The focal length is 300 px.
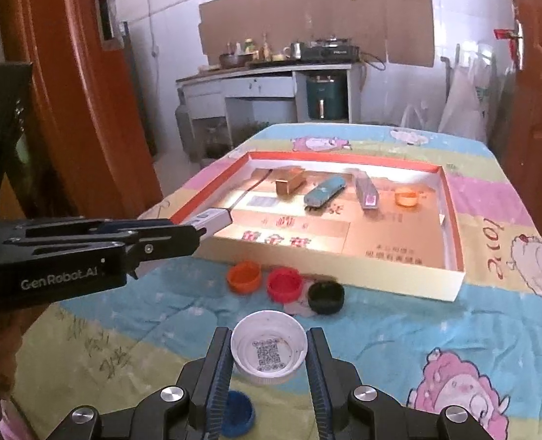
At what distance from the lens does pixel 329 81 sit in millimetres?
1695

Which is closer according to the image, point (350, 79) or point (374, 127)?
point (374, 127)

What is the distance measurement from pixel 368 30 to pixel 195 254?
211.5 cm

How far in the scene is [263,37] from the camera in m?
2.048

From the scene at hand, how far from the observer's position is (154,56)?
2.472 metres

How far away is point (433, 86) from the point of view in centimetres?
170.8

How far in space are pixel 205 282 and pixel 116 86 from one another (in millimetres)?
293

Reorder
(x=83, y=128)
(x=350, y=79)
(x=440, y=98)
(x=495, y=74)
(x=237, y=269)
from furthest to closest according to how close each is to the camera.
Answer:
(x=440, y=98), (x=350, y=79), (x=495, y=74), (x=83, y=128), (x=237, y=269)

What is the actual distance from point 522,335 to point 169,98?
304.1 centimetres

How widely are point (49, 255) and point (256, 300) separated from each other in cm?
18.5

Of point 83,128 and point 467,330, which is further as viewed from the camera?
point 83,128

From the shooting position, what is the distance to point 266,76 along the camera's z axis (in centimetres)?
172.0

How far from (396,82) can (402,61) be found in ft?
0.581

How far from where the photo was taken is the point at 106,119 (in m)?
0.343

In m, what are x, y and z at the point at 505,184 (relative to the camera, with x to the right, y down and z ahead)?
(0.386, -0.073, 0.389)

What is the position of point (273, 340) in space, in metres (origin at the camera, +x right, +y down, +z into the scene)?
(0.001, 0.047, 0.111)

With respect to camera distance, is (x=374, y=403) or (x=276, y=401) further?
(x=276, y=401)

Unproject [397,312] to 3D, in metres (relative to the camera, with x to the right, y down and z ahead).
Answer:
(0.100, 0.070, 0.215)

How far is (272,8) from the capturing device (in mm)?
1889

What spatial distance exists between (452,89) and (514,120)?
0.656 metres

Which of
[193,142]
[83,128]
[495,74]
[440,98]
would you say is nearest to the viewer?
[83,128]

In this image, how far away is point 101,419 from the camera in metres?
0.057

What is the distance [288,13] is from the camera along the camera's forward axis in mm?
1877
